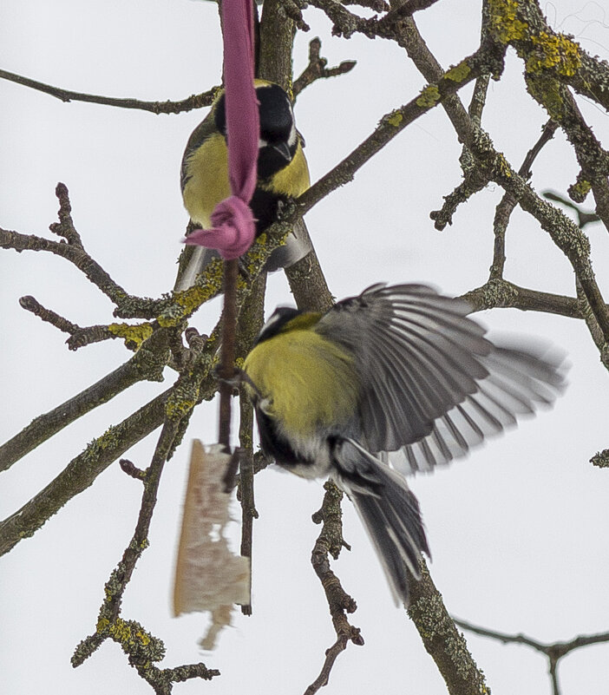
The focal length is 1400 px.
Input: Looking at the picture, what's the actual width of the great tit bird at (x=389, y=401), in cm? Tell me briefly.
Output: roughly 11.3 centimetres
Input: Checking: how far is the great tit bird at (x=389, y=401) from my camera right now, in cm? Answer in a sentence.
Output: The great tit bird at (x=389, y=401) sits about 50.4 centimetres away.
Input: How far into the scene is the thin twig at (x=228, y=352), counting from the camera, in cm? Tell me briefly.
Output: Depth: 41.2 centimetres.
